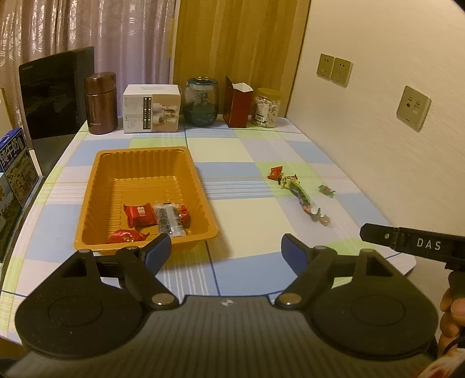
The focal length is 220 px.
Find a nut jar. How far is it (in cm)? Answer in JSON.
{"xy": [266, 108], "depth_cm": 76.9}
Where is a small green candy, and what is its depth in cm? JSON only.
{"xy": [327, 190], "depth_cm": 51.8}
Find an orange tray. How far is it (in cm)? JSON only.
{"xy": [145, 154], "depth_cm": 46.6}
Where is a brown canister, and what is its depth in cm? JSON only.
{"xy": [100, 103], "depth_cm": 57.5}
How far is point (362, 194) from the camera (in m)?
0.549
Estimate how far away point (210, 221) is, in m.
0.328
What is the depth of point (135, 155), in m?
0.458
